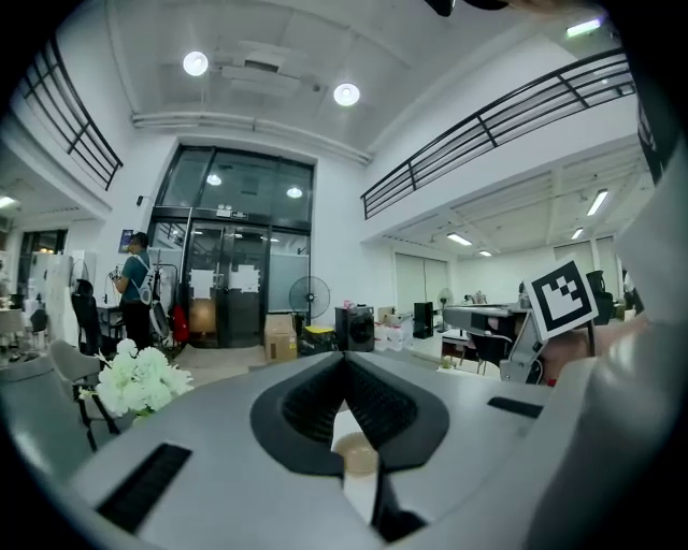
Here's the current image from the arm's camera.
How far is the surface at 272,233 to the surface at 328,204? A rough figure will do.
About 1.6 m
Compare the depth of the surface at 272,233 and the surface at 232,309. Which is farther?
The surface at 272,233
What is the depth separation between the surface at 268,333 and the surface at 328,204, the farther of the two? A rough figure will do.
About 1.5 m
